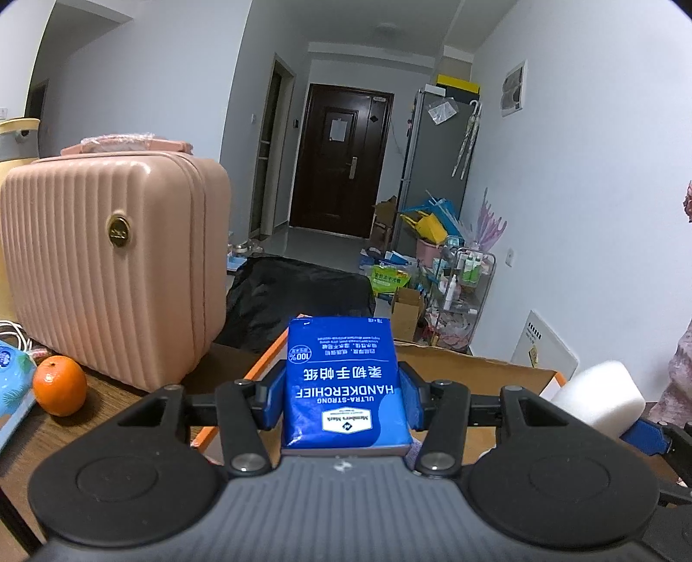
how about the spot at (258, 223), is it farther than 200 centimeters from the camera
Yes.
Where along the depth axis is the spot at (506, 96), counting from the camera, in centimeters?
164.3 centimeters.
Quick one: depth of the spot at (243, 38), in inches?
75.2 inches.
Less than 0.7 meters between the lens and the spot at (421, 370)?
Yes.
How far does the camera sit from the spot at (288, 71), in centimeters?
309.9 centimeters.
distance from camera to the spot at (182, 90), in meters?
2.053 meters.
